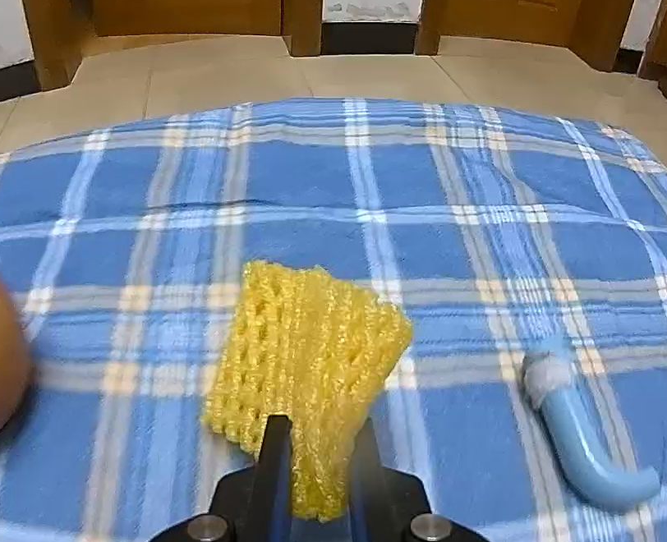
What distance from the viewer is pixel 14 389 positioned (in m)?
0.142

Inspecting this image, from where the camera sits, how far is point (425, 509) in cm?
8.2

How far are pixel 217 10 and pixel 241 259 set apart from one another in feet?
5.974

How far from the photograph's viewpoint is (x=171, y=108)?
54.18 inches

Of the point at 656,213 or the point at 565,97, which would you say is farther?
the point at 565,97

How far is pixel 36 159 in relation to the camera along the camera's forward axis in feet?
0.841

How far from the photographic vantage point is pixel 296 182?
0.825ft

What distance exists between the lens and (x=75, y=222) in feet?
0.739

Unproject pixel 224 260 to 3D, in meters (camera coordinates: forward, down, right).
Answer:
(0.213, -0.005, -0.046)

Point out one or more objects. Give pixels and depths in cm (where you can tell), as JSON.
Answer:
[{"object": "yellow foam fruit net", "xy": [308, 350]}, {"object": "blue checked cloth", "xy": [415, 186], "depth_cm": 25.5}]

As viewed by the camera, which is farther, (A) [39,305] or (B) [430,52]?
(B) [430,52]

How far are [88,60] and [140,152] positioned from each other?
69.09 inches

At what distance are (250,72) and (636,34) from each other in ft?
5.595

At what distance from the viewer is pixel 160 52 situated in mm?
1657

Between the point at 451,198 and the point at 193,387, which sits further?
the point at 451,198

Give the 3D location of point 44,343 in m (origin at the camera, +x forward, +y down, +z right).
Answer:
(0.178, 0.028, -0.116)

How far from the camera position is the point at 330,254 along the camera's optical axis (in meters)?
0.219

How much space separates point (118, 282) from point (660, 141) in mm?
1891
